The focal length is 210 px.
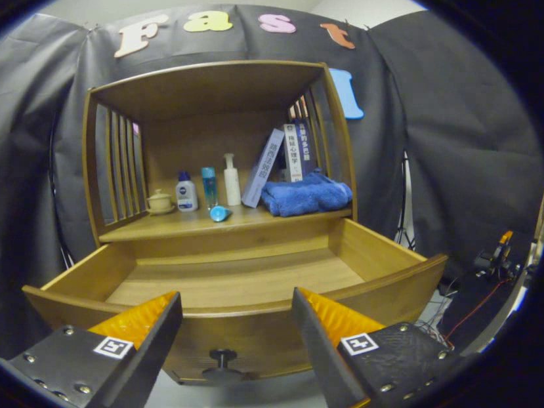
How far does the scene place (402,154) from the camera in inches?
37.19

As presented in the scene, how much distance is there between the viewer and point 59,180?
18.97 inches

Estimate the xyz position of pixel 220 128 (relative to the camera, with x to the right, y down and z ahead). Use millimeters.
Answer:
(-171, -306, 700)

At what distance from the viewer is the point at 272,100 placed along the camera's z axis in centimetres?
62.0

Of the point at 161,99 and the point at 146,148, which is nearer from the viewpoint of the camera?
the point at 161,99

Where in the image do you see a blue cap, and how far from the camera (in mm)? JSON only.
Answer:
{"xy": [184, 176], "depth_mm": 613}

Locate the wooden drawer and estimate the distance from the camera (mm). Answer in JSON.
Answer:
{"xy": [234, 282], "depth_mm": 386}

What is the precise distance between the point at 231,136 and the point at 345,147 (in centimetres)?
43.1

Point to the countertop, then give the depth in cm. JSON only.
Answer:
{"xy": [182, 226], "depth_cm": 41.3}

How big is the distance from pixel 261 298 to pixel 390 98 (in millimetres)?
1201

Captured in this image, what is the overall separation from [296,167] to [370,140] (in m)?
0.518

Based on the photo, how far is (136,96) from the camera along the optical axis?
1.293ft

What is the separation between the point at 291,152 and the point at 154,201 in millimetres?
440

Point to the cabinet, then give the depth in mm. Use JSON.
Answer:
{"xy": [208, 92], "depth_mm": 489}

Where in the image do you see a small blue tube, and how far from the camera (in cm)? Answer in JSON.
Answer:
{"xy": [220, 213], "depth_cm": 42.2}

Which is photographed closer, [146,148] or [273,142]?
[273,142]

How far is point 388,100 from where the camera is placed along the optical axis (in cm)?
87.8

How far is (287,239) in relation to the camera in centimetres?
51.1

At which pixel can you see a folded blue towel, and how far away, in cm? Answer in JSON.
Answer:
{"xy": [306, 194], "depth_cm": 41.1}

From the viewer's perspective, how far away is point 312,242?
526 millimetres

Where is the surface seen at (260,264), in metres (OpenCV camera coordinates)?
(-0.024, 0.158, 0.470)

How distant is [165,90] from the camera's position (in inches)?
16.27
